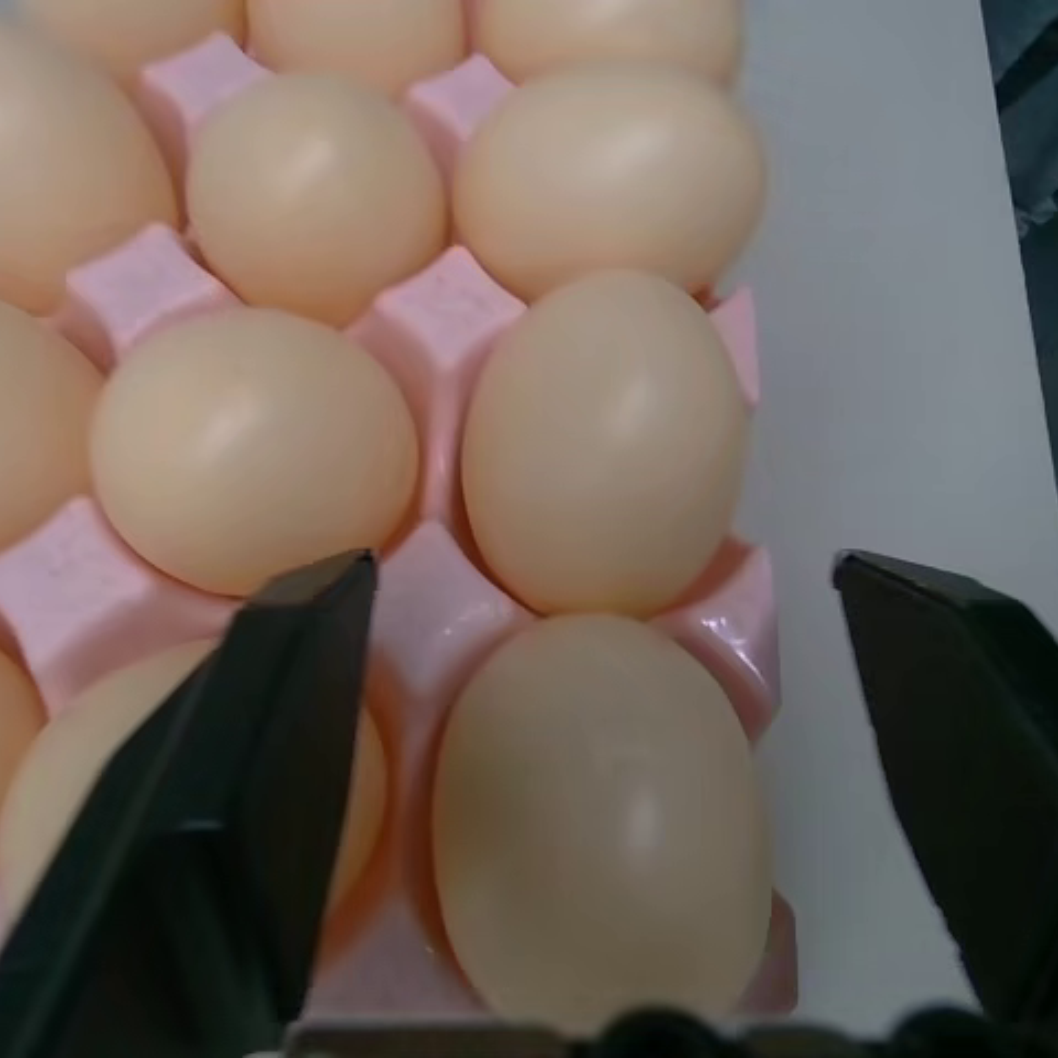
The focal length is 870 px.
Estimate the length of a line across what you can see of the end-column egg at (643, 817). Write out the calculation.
Real span ≈ 3.7 cm
Endpoints: (432, 839), (763, 805)
Span in the image = sqrt((763 - 432)^2 + (839 - 805)^2) = 333 px
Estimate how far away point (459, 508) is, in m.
0.119
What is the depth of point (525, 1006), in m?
0.087
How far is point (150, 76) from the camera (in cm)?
14.2
